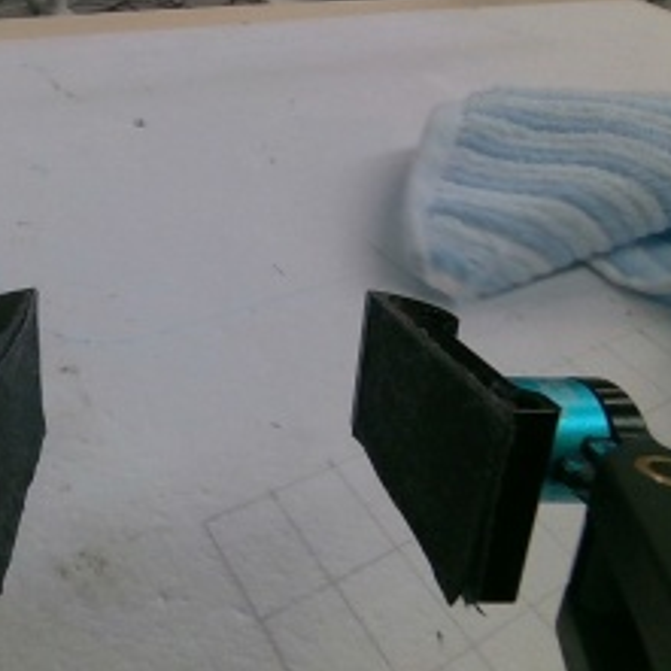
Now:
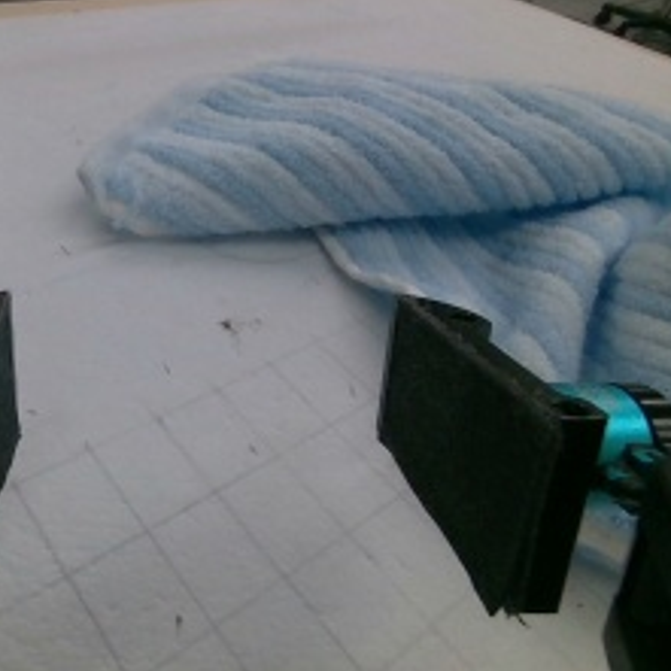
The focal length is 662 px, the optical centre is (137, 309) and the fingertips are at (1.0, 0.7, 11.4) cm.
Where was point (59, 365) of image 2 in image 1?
[293, 382]
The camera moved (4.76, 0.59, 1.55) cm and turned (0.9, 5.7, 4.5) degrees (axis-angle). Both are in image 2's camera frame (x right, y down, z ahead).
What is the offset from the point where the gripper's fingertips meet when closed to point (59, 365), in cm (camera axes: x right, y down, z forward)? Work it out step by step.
In image 1: (293, 382)
Lens distortion: small
With the camera's turn undone = (293, 382) rotated by (-0.9, -5.7, -4.5) degrees = (231, 381)
Disparity in x = 231 - 59 = 172 px
Pixels from centre = 231 - 137 = 94 px
Depth = (focal length * move right - pixels from centre * move ahead) / disparity = (662 * 4.76 - 94 * 1.55) / 172 = (3151.12 - 145.7) / 172 = 3005.42 / 172 = 17.5 cm
Right of the camera = (x - centre x) * depth / focal length = (59 - 137) * 17.5 / 662 = -2.1 cm
Down from the camera = (y - centre y) * depth / focal length = (365 - 309) * 17.5 / 662 = 1.5 cm
From the fingertips = (right, down, depth) - fingertips = (-2.1, 1.5, 17.5) - (1.0, 0.7, 11.4) = (-3.1, 0.8, 6.1) cm
Would the fingertips close on that exact spot? no
